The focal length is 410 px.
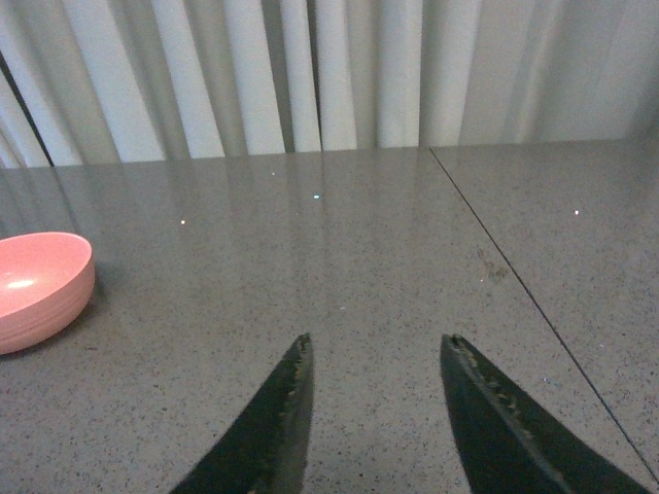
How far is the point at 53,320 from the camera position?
327 mm

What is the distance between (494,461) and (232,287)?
35.7 centimetres

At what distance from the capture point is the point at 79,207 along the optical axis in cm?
58.0

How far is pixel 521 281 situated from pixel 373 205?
0.710 ft

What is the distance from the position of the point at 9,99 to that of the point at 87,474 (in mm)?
684

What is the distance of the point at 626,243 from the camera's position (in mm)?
443

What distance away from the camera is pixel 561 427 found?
0.222 ft

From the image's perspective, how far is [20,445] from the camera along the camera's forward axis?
272 mm

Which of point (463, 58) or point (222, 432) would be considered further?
point (463, 58)

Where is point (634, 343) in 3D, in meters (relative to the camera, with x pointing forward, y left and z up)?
(0.323, -0.243, -0.073)

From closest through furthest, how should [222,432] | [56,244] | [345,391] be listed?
[222,432] < [345,391] < [56,244]

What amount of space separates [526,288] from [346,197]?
0.885 feet

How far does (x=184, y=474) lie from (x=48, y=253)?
0.273 m

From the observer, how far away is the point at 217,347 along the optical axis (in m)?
0.340

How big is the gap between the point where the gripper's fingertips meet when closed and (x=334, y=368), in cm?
22.5

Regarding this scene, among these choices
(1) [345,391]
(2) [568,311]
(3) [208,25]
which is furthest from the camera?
(3) [208,25]

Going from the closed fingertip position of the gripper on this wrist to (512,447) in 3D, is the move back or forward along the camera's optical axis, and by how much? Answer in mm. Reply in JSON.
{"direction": "back", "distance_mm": 34}

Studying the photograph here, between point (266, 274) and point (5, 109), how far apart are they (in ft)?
1.943

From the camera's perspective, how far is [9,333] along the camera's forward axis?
12.04 inches

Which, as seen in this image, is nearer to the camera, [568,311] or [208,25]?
[568,311]

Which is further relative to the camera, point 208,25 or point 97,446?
point 208,25

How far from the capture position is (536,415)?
0.230ft

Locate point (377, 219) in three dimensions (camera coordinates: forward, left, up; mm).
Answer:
(512, -59, 40)

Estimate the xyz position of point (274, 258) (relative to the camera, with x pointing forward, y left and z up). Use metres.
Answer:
(0.448, 0.060, -0.007)

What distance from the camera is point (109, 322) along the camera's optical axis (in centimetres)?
37.1

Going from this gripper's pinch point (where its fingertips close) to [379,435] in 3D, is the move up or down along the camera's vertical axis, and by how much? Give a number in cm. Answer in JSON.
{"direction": "down", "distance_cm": 9.8}

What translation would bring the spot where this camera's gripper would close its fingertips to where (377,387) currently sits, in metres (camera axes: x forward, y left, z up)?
(0.198, -0.027, -0.076)
